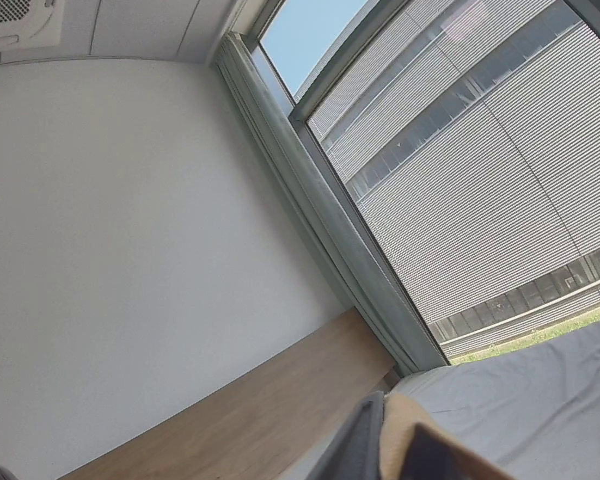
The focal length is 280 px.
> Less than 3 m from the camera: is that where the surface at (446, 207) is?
Yes
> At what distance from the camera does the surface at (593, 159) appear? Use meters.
Its depth is about 0.622 m.
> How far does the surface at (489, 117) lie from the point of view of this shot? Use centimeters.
Looks like 90.5 cm.
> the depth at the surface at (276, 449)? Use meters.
Maybe 0.933 m.
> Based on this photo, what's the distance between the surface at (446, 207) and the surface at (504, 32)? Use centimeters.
Somewhere around 80.3 cm.
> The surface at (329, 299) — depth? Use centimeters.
The surface at (329, 299) sits about 153.3 cm away.
